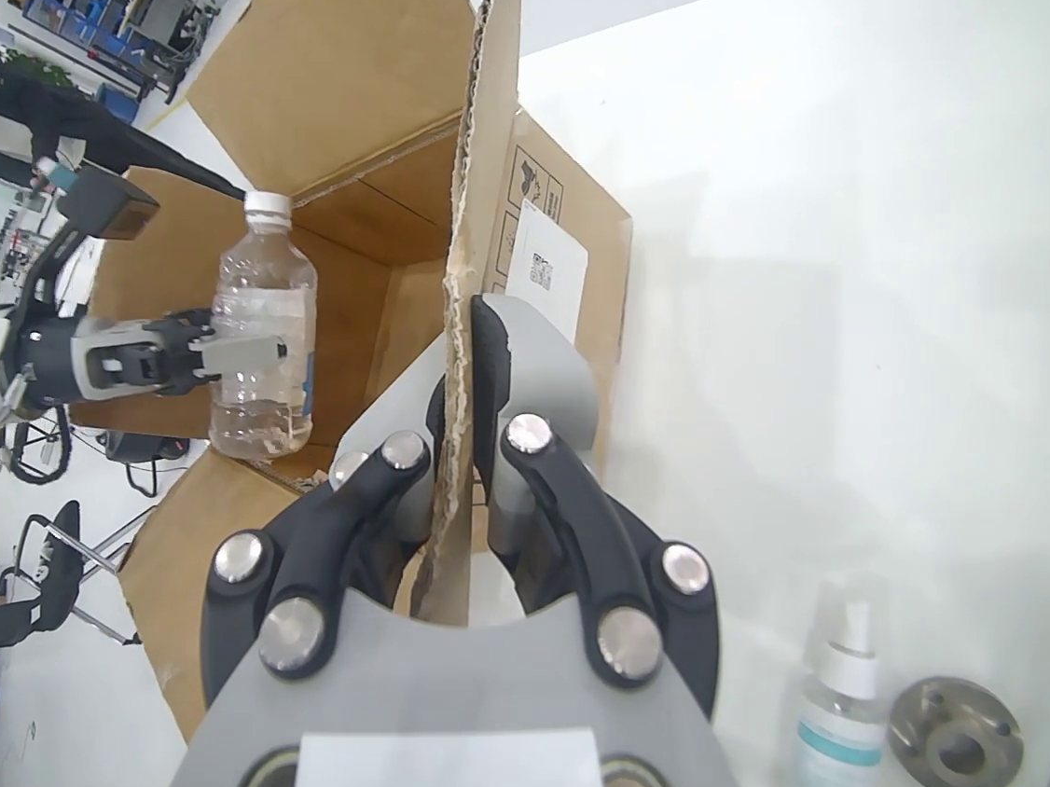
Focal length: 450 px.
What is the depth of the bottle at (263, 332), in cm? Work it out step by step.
True size ≈ 18.4 cm
Endpoints: (259, 460), (268, 192)
Size in the image = sqrt((268 - 259)^2 + (460 - 192)^2) = 268 px
Depth = focal length * true size / size in the image = 450 * 18.4 / 268 = 30.9 cm
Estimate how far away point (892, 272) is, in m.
0.24
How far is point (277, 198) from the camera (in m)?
0.31
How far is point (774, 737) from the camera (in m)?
0.23
